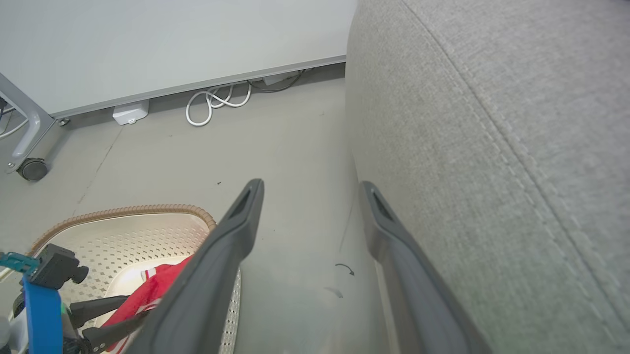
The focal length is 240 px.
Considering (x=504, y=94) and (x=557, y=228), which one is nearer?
(x=557, y=228)

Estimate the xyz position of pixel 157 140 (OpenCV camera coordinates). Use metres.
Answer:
(-0.422, -0.095, 0.646)

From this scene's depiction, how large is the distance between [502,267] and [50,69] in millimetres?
923

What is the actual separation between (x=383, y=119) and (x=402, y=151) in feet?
0.15

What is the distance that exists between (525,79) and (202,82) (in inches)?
27.77

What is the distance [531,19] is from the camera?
124 millimetres

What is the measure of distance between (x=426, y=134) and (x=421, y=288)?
0.11m

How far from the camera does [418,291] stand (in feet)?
0.19

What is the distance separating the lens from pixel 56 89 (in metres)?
0.61

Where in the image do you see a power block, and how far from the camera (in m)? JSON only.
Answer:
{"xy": [130, 112], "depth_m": 0.698}

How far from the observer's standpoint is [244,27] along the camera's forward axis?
552 mm

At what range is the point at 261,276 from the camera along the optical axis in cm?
40.6

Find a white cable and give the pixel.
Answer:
(211, 103)

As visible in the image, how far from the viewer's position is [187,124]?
26.42 inches

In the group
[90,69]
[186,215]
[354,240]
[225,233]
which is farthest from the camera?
[90,69]

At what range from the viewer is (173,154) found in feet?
1.99

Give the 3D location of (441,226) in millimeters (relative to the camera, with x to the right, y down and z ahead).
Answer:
(66, 27, 122)

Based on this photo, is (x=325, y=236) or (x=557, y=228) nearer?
(x=557, y=228)

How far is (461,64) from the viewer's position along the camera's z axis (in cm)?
13.4

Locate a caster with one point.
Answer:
(31, 168)
